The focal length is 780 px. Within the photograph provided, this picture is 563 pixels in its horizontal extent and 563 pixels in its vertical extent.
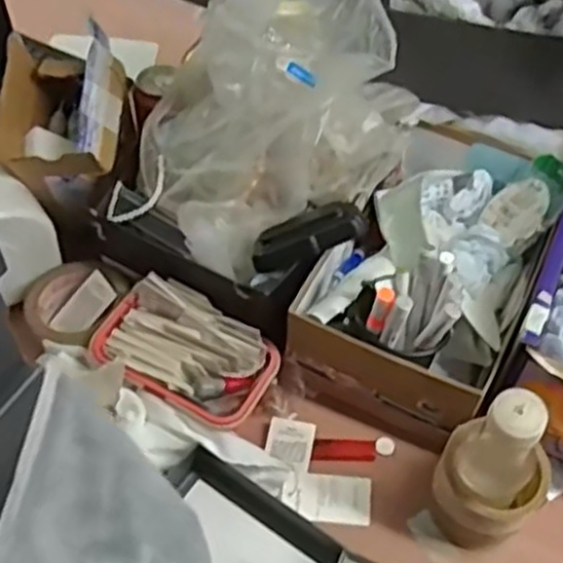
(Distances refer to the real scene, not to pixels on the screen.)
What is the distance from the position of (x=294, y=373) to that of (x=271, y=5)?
34.6 cm

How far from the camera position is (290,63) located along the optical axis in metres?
0.697

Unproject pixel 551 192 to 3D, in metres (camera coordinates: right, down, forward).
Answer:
(0.268, -0.088, 0.766)

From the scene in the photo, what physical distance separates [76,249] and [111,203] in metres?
0.066

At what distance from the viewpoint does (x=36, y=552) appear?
0.324 meters

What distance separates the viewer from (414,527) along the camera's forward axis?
67.8 cm

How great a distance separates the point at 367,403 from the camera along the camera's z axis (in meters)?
0.710

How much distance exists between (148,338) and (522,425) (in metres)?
0.355

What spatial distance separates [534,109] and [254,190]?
304 mm

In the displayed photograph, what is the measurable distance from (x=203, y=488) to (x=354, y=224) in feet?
0.911

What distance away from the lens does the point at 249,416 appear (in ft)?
2.364

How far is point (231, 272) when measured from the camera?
2.278 ft

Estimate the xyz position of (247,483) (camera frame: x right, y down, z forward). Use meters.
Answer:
(-0.030, 0.178, 0.678)

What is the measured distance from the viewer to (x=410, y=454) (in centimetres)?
71.7

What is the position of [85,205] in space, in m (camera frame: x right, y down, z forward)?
(-0.193, -0.075, 0.773)

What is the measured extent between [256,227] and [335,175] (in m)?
0.092

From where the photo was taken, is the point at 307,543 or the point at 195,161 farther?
the point at 195,161

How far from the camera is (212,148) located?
719 millimetres

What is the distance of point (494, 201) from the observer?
0.800 m

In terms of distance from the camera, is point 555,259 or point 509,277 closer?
point 555,259
